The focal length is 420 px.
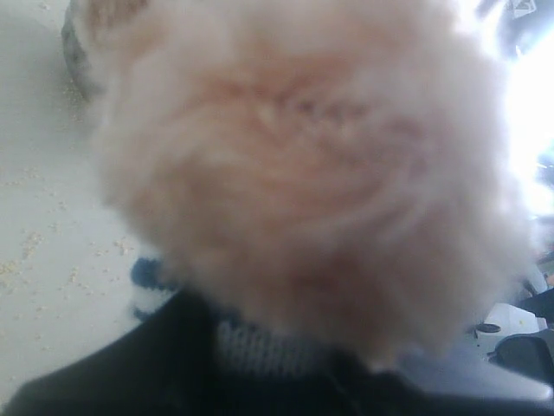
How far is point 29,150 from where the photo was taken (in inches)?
10.81

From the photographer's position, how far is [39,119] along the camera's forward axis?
29.2cm

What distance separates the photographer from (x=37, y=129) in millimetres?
287

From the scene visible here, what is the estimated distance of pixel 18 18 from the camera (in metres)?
0.318

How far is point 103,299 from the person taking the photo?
0.268 meters

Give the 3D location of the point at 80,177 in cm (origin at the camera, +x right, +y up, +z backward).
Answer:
(-13.4, 0.8, -29.6)

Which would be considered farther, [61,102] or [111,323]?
[61,102]

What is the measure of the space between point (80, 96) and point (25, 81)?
4.1cm

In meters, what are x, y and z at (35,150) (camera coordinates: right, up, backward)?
(-0.155, 0.025, -0.278)

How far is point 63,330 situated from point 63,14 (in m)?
0.261

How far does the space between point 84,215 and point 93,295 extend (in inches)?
2.13

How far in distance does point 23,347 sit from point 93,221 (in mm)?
90

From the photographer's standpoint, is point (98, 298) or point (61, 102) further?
point (61, 102)

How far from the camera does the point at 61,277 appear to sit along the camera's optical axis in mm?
253

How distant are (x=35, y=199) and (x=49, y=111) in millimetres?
73

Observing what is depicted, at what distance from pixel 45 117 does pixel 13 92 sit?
0.024 metres

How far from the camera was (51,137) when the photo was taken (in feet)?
0.960

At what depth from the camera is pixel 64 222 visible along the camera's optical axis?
0.271m

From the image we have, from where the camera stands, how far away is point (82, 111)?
1.068 feet

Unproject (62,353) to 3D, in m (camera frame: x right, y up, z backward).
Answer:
(-0.116, -0.089, -0.234)
